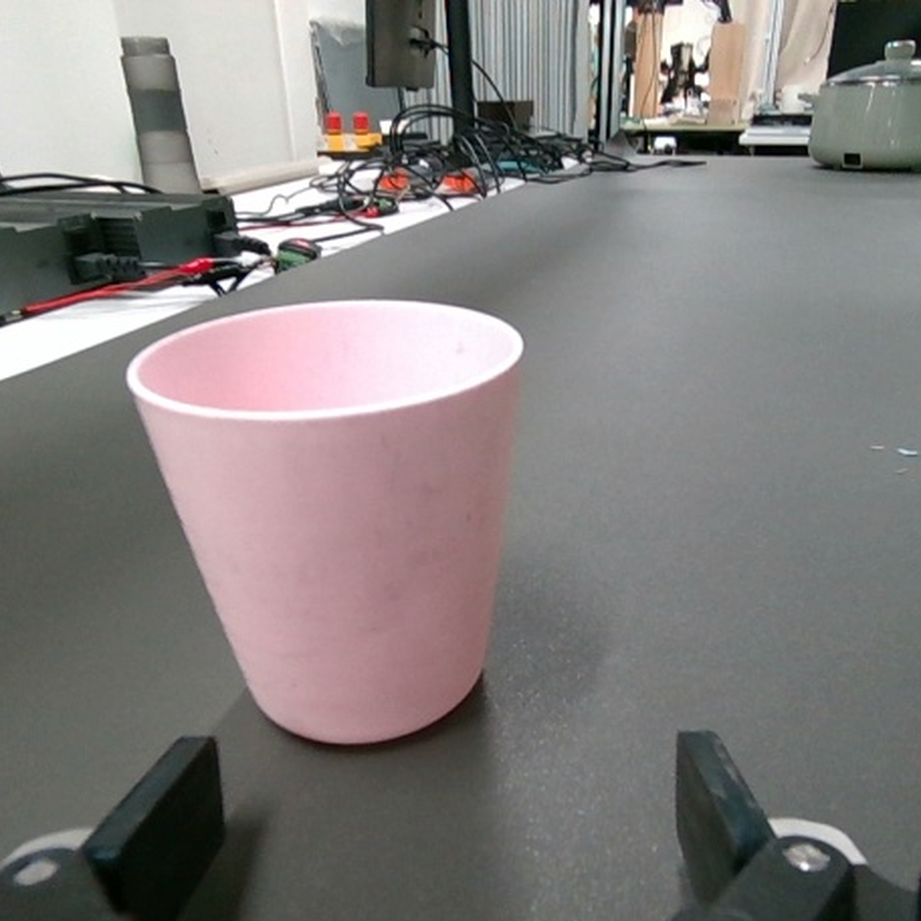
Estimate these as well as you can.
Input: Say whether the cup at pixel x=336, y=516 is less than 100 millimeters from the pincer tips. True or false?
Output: True.
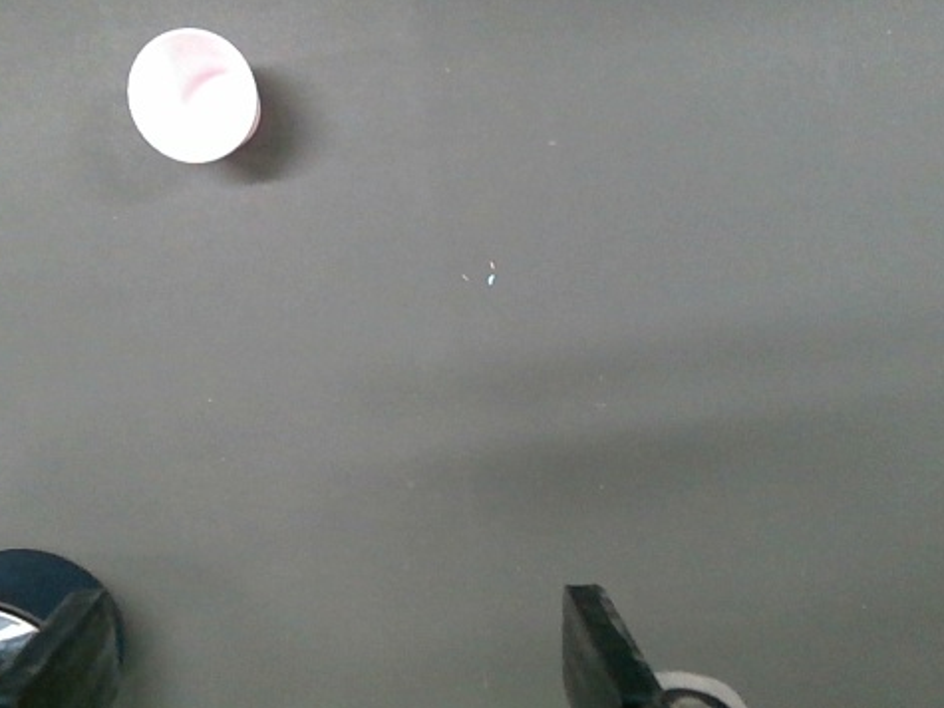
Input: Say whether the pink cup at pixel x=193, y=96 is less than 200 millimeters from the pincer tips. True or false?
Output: False.
